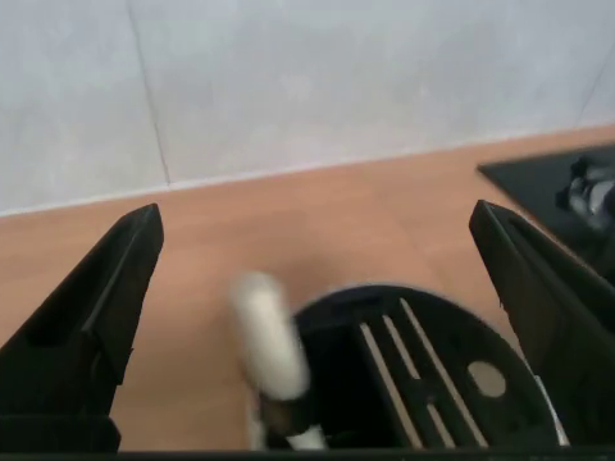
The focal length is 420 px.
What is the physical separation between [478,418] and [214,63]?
1.767ft

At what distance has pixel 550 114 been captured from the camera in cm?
87.4

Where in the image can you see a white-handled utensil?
(270, 348)

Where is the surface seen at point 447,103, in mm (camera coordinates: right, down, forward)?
(254, -232, 758)

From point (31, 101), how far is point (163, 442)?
1.511 ft

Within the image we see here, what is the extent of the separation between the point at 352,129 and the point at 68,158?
0.458 m

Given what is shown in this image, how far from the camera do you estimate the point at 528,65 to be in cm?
76.6

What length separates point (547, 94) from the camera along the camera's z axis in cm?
83.2

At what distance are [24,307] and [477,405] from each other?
47.3 cm

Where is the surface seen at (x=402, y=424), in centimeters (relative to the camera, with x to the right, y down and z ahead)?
(4.4, 8.9, 18.9)

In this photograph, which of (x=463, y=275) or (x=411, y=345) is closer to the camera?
(x=411, y=345)

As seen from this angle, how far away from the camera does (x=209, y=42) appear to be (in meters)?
0.551

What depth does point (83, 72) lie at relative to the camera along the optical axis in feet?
1.709

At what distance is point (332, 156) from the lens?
0.743 meters

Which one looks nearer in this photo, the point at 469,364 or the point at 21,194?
the point at 469,364

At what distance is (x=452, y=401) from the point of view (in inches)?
7.83

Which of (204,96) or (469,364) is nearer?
(469,364)

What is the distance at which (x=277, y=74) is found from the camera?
613 millimetres
